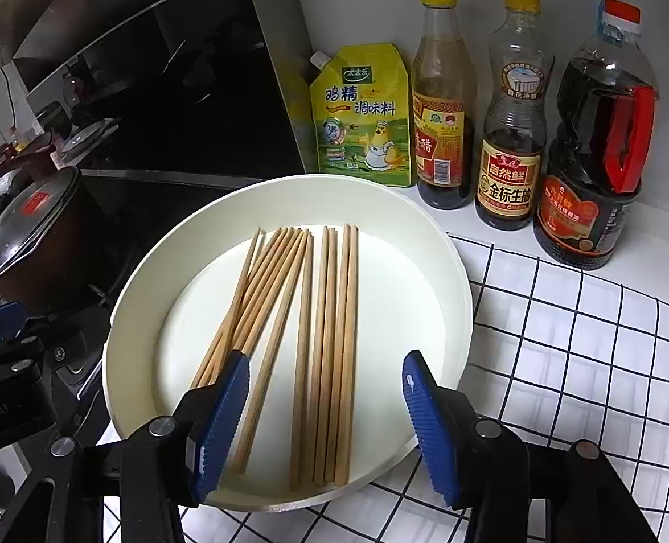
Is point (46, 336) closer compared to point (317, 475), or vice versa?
point (46, 336)

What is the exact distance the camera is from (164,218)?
0.484 m

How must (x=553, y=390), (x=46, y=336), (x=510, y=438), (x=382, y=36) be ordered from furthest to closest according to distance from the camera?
(x=382, y=36), (x=553, y=390), (x=46, y=336), (x=510, y=438)

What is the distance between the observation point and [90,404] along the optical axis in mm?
294

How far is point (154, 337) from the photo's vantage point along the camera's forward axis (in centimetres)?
30.1

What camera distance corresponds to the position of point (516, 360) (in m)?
0.254

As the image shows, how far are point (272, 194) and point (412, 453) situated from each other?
0.870ft

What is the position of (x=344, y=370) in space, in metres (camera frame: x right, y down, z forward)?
(0.007, 0.073, 0.253)

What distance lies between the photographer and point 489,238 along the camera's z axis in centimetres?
34.3

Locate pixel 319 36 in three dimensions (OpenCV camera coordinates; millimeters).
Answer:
(-16, -280, 348)

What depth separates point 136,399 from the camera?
24.1 cm

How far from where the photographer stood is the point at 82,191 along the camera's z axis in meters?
0.322

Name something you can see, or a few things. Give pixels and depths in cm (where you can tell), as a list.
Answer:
- round white shallow dish (454, 323)
- light wooden chopsticks (317, 340): 27.2 cm
- black-gridded white cloth (608, 375): 22.1 cm

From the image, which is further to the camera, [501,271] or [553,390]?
[501,271]

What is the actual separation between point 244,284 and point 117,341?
12.9 centimetres

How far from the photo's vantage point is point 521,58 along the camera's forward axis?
211 millimetres

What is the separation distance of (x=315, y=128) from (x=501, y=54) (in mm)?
257

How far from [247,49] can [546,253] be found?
0.379m
